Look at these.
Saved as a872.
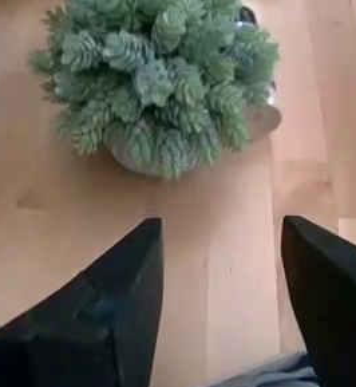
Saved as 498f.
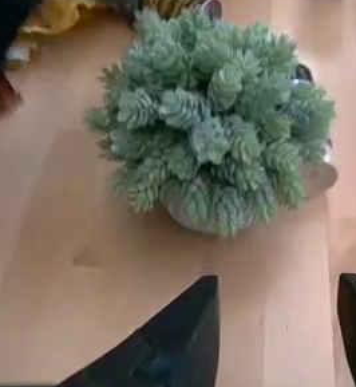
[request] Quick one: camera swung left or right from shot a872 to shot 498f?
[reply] left
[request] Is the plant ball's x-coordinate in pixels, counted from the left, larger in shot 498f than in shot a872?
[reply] yes
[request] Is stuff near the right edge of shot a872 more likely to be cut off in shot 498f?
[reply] yes
